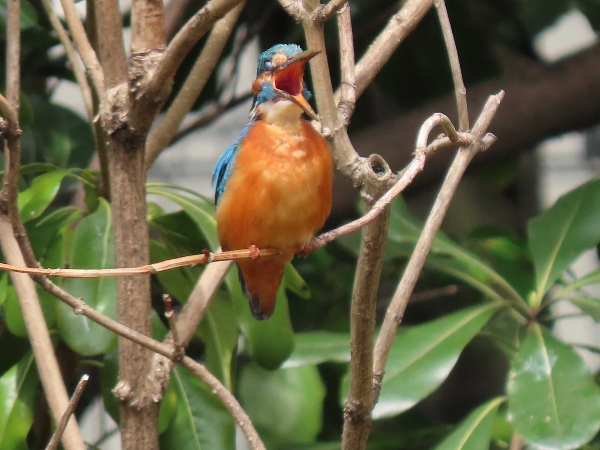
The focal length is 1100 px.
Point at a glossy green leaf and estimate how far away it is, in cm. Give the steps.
Pixel: (425, 358)
Opposite edges: (372, 412), (498, 302)
Apparent size = √((498 - 372)² + (412 - 302)²) = 167 px
Physical size ≈ 10.8 cm
Depth = focal length × physical size / apparent size = 1100 × 10.8 / 167 = 71.1 cm
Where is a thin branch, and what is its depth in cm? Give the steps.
Pixel: (428, 239)
Opposite edges: (376, 395), (503, 90)
Apparent size = √((503 - 376)² + (395 - 90)²) = 330 px
Physical size ≈ 15.0 cm
Depth = focal length × physical size / apparent size = 1100 × 15.0 / 330 = 50.0 cm
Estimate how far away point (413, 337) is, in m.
0.733
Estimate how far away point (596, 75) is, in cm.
91.1
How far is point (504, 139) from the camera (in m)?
0.946
